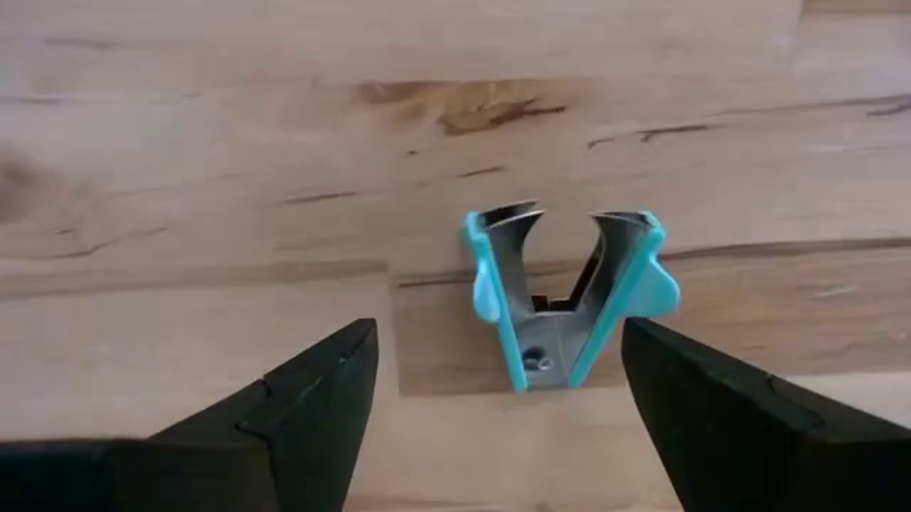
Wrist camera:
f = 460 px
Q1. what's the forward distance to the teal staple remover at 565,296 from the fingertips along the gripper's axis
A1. About 2.8 cm

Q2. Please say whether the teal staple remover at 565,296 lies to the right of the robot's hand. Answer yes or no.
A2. Yes

